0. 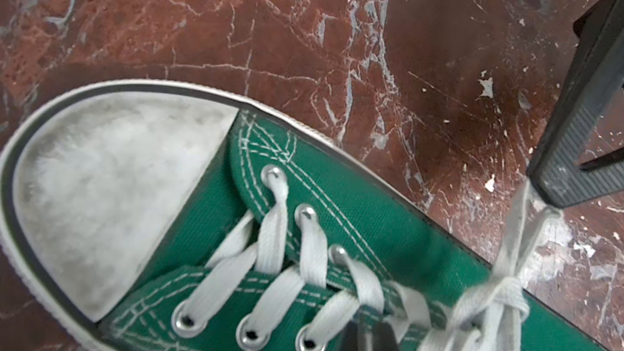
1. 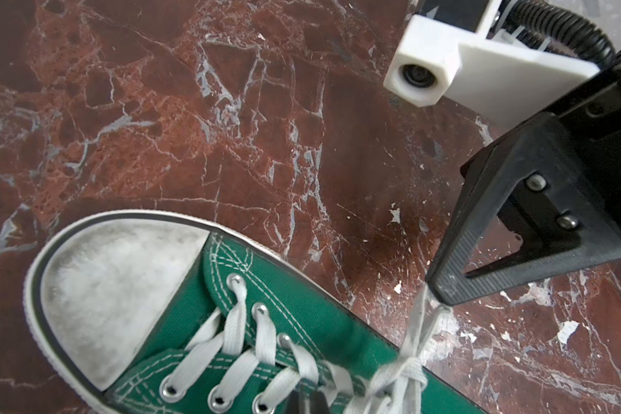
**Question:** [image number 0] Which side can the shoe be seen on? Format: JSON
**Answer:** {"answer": "left"}

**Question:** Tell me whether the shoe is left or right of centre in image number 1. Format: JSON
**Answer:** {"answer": "left"}

